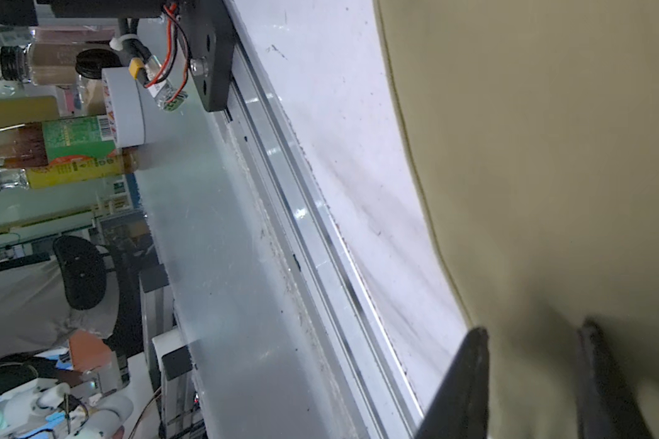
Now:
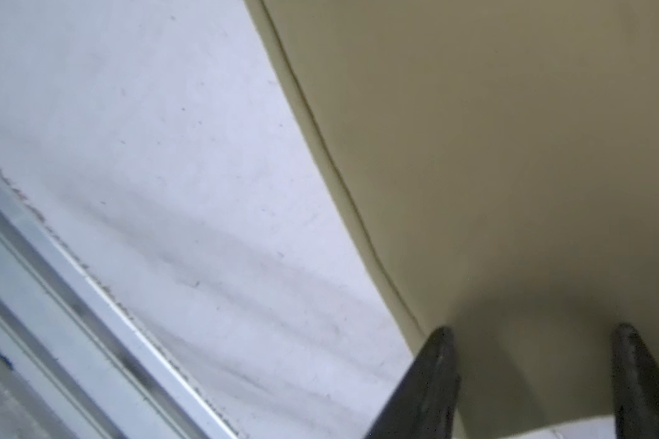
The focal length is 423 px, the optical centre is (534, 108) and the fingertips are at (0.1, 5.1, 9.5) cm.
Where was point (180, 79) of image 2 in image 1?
[368, 69]
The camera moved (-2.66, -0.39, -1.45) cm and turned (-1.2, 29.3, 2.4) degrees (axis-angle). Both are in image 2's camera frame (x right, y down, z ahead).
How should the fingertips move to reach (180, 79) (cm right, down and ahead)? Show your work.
Match in image 1: (368, 69)
Lens distortion: small
With the camera's turn undone = (368, 69) rotated by (1.2, -29.3, -2.4) degrees = (13, 56)
Shift in x = 13 - 180 = -167 px
Pixels from centre = 13 - 534 = -521 px
Depth = (focal length * move right - pixels from centre * move ahead) / shift = (423 * (-2.66) - (-521) * (-1.45)) / (-167) = (-1125.18 - 755.45) / (-167) = -1880.63 / (-167) = 11.3 cm
Right of the camera = (x - centre x) * depth / focal length = (180 - 534) * 11.3 / 423 = -9.5 cm
Down from the camera = (y - centre y) * depth / focal length = (79 - 108) * 11.3 / 423 = -0.8 cm
Offset = (right, down, depth) - fingertips = (-9.5, -0.8, 11.3) - (0.1, 5.1, 9.5) = (-9.6, -5.9, 1.8) cm
Would closing now pinch that exact spot? no
